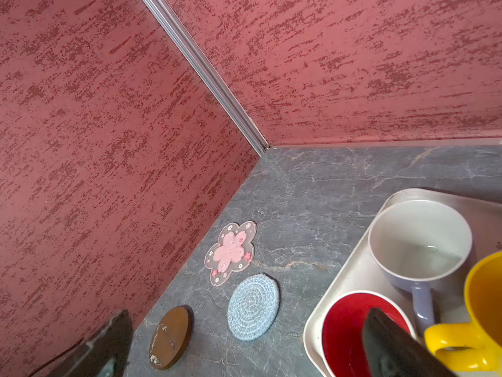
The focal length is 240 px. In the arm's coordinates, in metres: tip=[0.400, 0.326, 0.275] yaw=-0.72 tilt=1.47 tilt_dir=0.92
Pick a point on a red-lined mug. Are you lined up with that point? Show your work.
Red-lined mug: at (346, 341)
Where the gripper would land if lowered vertically: below the picture
Error right in the picture: about -0.015 m
Error up in the picture: about 0.075 m
Picture right, in the arm's axes = (cos(yaw), sin(yaw)) = (cos(-0.72), sin(-0.72)) = (0.752, -0.659)
Picture up, in the arm's axes = (-sin(yaw), cos(yaw)) = (0.659, 0.752)
Move = error right * picture right + error up * picture up = -0.015 * (0.752, -0.659) + 0.075 * (0.659, 0.752) = (0.038, 0.066) m
Goal = tip + move = (0.400, 0.326) + (0.038, 0.066) = (0.438, 0.392) m
Distance to move = sqrt(0.038^2 + 0.066^2) = 0.076 m
Lined up (within 0.02 m)? 0.076 >= 0.02, so no
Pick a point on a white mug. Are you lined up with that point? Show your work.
White mug: at (419, 239)
Where the gripper would land if lowered vertically: below the picture
Error right in the picture: about 0.105 m
Error up in the picture: about 0.158 m
Picture right, in the arm's axes = (cos(yaw), sin(yaw)) = (cos(-0.72), sin(-0.72)) = (0.752, -0.659)
Picture up, in the arm's axes = (-sin(yaw), cos(yaw)) = (0.659, 0.752)
Move = error right * picture right + error up * picture up = 0.105 * (0.752, -0.659) + 0.158 * (0.659, 0.752) = (0.183, 0.050) m
Goal = tip + move = (0.400, 0.326) + (0.183, 0.050) = (0.583, 0.376) m
Distance to move = sqrt(0.183^2 + 0.050^2) = 0.190 m
Lined up (within 0.02 m)? 0.190 >= 0.02, so no
